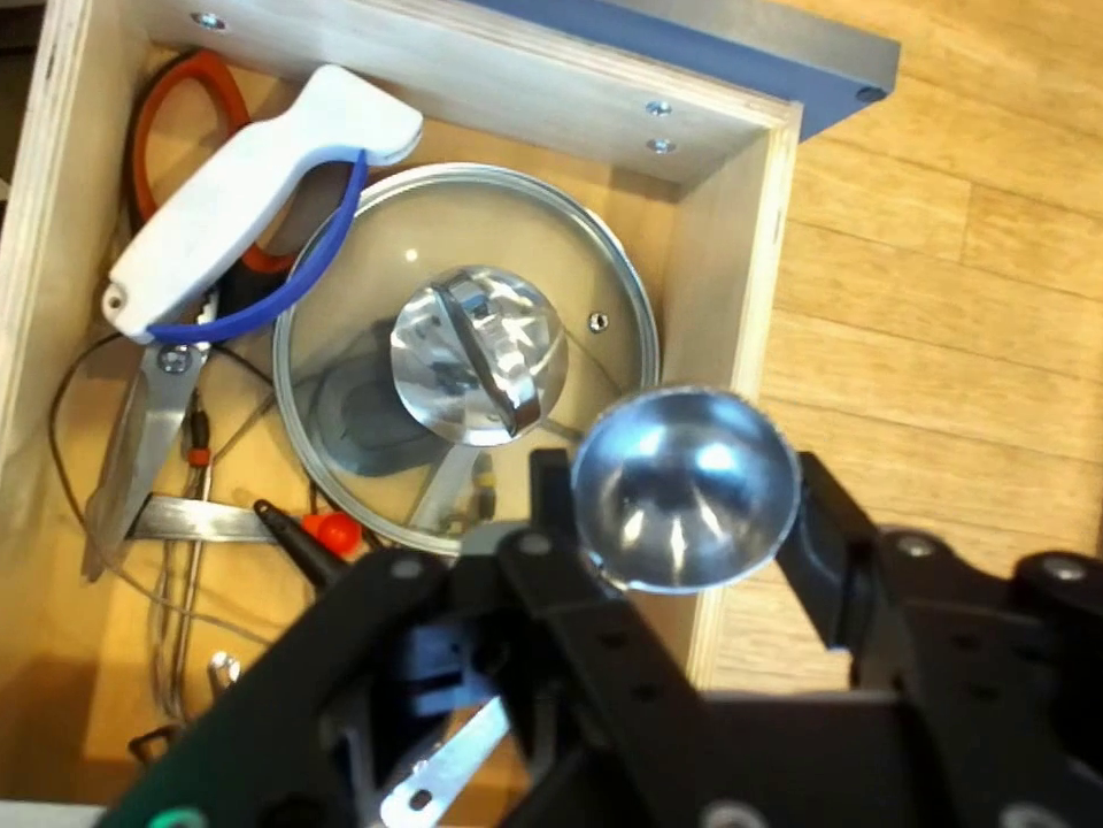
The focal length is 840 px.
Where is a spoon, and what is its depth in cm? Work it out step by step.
Position in the image: (684, 482)
Edge pixels: (685, 386), (685, 593)
Apparent size = 593 - 386 = 207 px
Physical size ≈ 3.8 cm
Depth = focal length * physical size / apparent size = 840 * 3.8 / 207 = 15.4 cm
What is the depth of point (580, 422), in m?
0.393
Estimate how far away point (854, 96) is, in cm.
32.1
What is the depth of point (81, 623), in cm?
34.6
